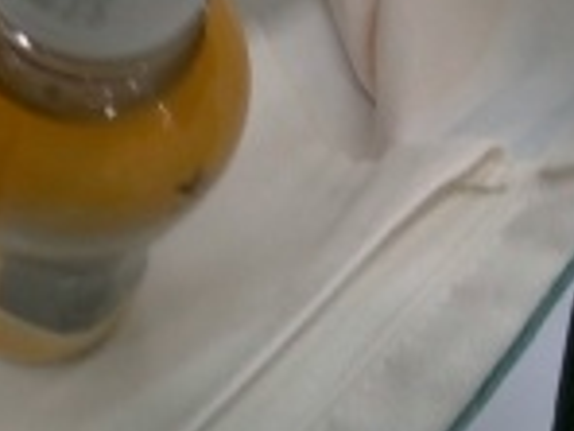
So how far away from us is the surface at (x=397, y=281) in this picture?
19.2 centimeters

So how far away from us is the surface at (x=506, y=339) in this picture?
16.2 centimeters

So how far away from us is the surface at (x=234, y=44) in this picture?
13.8 centimeters

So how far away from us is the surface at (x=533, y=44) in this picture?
25.2 centimeters

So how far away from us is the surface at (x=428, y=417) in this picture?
15.9 centimeters

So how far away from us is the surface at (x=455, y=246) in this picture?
19.0 centimeters

